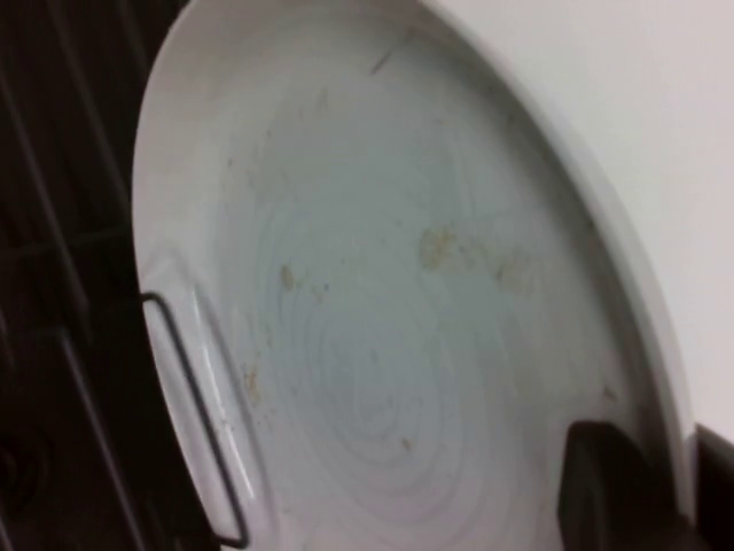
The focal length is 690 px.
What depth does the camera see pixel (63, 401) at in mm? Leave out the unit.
272
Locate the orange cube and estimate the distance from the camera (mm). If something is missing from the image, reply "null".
null
